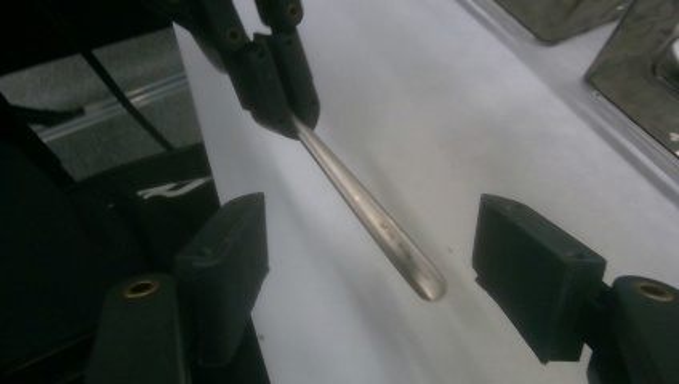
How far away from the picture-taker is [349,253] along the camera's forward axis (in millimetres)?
195

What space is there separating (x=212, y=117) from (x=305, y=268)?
137 millimetres

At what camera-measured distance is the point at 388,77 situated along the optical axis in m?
0.26

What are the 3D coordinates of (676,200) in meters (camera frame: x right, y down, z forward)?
(0.189, 0.005, 0.194)

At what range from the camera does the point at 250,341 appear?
180 millimetres

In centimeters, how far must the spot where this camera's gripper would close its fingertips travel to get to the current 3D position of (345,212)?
9.6

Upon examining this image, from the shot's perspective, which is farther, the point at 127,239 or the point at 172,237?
the point at 172,237

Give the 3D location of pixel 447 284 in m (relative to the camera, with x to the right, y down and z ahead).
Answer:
(0.057, 0.048, 0.182)

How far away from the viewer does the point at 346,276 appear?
7.43 inches

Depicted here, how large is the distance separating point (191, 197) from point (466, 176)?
224 millimetres

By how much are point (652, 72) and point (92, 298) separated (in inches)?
13.69

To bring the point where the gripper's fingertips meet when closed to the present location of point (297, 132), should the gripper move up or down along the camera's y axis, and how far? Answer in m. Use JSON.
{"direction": "up", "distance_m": 0.034}

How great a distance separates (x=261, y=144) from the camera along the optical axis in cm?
23.9

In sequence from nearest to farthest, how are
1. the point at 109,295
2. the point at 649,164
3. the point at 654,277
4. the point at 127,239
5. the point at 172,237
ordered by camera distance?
1. the point at 109,295
2. the point at 654,277
3. the point at 649,164
4. the point at 127,239
5. the point at 172,237

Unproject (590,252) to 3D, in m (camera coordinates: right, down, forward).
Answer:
(0.050, 0.012, 0.069)

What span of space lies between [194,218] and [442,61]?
230 millimetres

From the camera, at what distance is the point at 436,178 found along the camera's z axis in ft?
0.70

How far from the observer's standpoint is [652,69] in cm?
19.7

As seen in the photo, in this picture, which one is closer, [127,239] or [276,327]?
[276,327]

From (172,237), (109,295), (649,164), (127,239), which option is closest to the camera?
(109,295)

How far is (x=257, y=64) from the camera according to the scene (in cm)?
13.4

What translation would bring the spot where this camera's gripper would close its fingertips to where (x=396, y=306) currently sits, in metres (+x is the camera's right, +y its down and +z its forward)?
(0.021, 0.052, 0.066)

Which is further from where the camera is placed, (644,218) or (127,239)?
(127,239)

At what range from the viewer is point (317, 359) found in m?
0.17

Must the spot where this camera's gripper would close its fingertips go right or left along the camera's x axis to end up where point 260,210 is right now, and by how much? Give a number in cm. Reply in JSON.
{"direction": "left", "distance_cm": 3.0}

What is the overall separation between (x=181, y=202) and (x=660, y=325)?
0.30m

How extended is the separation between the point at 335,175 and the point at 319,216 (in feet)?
0.22
